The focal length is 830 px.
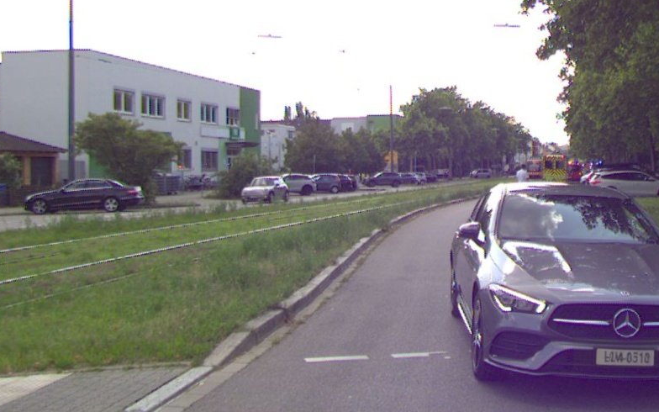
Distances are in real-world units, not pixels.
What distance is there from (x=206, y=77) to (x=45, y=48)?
17.8m

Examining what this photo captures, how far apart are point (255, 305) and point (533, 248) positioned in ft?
10.1

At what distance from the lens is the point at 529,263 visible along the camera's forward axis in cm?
584

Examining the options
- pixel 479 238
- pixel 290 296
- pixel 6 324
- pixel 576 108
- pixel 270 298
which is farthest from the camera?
pixel 576 108

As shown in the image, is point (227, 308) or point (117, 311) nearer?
point (227, 308)

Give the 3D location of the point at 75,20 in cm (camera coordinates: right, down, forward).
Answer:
(-1316, -943, 4568)

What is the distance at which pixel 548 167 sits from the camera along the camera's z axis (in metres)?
72.2

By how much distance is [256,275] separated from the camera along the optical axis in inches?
439

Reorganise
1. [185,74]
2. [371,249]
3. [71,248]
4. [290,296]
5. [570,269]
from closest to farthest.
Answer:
[570,269] < [290,296] < [371,249] < [71,248] < [185,74]

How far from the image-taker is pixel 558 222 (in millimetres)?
8657

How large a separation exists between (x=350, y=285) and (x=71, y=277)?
434 cm

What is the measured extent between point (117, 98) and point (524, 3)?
46.3 meters

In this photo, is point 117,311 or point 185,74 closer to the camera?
point 117,311

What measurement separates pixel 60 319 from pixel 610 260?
539cm

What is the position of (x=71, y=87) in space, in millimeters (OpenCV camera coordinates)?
(-16515, -7439, 56610)

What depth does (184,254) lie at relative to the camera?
15.3m

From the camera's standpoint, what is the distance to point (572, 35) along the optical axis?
23.2m

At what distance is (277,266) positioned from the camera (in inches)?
480

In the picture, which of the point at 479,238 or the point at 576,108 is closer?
the point at 479,238

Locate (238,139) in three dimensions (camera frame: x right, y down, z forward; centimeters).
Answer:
(-821, -603, 7904)

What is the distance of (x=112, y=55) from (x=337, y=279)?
50829 mm

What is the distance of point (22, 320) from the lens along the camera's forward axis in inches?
336

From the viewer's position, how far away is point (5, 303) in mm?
10035
